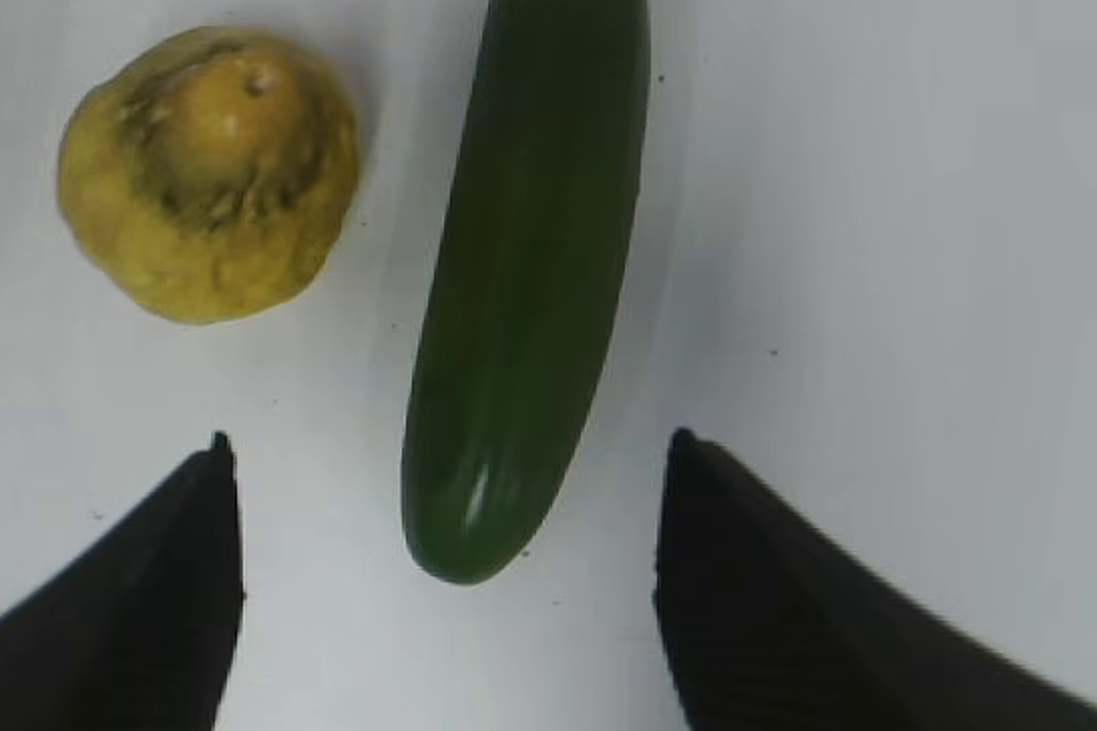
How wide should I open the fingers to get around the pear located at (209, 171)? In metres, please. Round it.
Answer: Approx. 0.07 m.
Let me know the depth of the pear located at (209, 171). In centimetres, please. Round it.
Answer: Approx. 20 cm.
